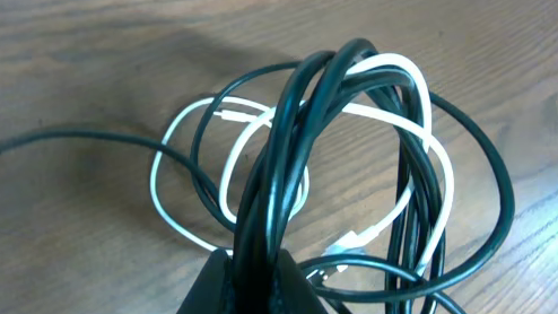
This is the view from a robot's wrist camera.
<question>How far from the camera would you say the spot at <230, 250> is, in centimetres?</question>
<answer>23.3 centimetres</answer>
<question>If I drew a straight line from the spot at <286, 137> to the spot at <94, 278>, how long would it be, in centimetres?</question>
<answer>17.4 centimetres</answer>
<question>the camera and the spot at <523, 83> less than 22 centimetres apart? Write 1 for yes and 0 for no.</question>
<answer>0</answer>
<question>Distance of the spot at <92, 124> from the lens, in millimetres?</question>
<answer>225 millimetres</answer>
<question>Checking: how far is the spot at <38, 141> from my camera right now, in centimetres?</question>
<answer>21.2 centimetres</answer>
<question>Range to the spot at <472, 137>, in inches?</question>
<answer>12.8 inches</answer>
